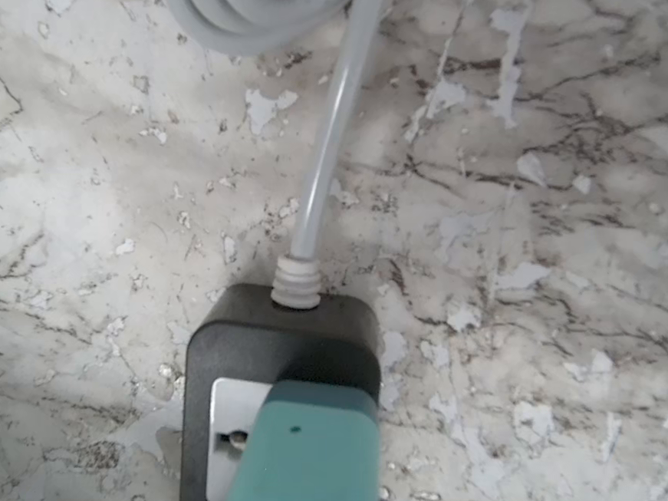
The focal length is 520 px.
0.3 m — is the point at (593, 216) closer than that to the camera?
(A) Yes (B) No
(A) Yes
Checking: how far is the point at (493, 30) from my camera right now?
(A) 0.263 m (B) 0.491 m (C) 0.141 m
(C) 0.141 m
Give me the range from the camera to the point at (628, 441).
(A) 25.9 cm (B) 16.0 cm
(B) 16.0 cm
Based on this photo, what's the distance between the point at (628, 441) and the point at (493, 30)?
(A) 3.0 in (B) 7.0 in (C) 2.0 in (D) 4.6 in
(D) 4.6 in
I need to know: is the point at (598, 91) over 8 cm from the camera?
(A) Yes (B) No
(A) Yes
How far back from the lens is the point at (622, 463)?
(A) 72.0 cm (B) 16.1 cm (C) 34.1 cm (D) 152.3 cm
(B) 16.1 cm
